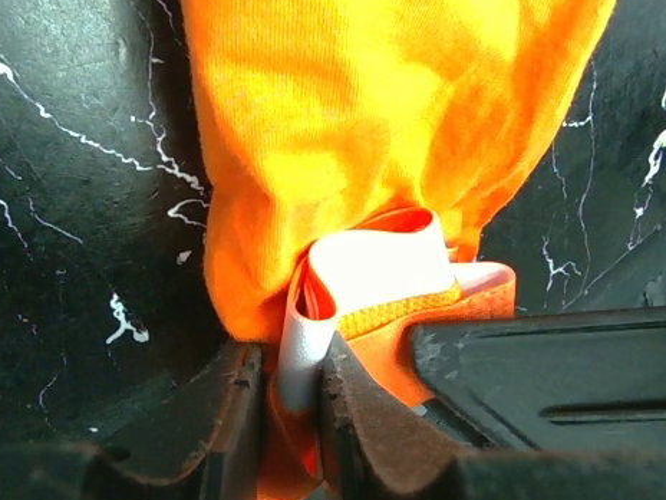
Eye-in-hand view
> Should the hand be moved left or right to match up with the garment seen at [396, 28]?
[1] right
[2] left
1
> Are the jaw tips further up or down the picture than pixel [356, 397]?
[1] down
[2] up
2
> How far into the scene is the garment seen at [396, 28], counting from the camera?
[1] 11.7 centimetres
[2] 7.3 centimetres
1
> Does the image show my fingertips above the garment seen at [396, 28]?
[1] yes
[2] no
2
